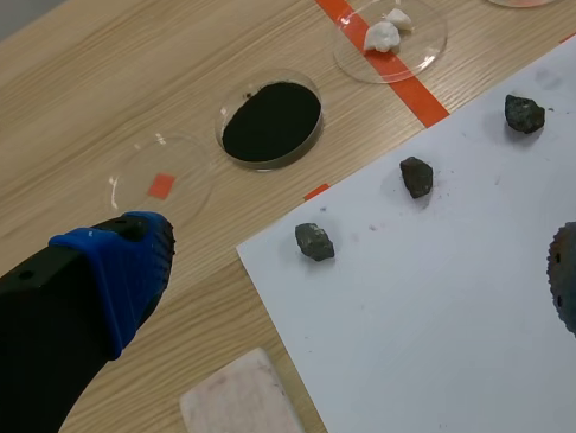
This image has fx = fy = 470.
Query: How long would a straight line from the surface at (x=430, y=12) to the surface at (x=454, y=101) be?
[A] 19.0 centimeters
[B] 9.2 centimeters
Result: B
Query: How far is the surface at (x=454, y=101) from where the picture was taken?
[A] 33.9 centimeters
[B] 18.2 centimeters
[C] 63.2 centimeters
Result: A
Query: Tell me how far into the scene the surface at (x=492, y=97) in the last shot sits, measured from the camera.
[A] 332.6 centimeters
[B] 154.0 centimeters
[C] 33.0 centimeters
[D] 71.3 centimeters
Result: C
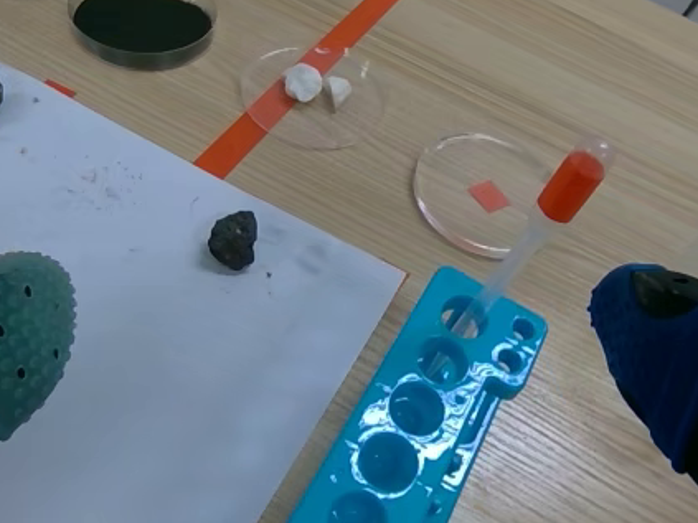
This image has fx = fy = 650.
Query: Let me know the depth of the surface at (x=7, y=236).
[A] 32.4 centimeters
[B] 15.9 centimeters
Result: A
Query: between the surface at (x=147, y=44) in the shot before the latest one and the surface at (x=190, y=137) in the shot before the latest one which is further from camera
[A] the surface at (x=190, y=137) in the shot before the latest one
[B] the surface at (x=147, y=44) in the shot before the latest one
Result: B
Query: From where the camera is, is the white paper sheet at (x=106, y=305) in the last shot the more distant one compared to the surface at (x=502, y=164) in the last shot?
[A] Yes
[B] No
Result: B
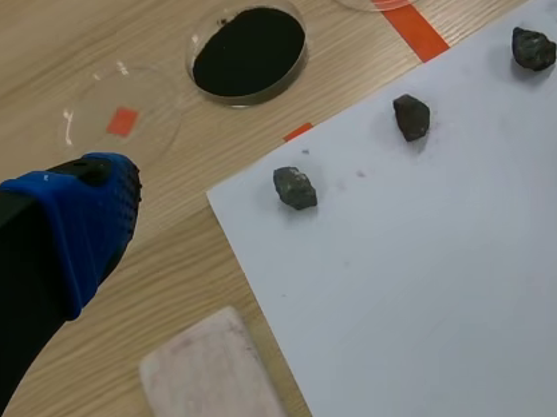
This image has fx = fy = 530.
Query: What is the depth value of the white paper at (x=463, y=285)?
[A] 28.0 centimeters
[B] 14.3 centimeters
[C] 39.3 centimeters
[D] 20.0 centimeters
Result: A
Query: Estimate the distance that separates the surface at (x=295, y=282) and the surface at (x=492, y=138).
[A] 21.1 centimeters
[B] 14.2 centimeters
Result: B
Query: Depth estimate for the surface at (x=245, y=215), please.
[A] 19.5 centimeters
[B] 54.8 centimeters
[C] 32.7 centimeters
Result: C
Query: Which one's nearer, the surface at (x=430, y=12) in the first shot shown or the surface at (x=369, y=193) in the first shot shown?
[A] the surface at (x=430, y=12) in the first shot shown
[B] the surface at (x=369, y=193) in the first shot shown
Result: B
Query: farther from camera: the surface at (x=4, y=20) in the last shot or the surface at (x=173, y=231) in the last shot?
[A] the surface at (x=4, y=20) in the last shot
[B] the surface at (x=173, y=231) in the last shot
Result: A
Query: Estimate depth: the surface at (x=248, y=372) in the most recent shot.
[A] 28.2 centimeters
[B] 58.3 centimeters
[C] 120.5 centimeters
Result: A
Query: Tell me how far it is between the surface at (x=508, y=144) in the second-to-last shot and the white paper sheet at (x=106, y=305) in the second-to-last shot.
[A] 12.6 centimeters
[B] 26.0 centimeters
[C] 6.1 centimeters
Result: B
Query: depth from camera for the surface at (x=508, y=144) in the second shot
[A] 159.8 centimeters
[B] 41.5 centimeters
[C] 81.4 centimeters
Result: B
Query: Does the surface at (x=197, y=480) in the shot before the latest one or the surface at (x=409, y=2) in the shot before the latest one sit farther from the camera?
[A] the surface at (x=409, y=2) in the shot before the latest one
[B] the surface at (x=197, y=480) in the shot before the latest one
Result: A
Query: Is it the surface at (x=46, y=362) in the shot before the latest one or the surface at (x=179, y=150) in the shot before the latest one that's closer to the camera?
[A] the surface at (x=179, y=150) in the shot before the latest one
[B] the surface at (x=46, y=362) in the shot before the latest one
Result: B
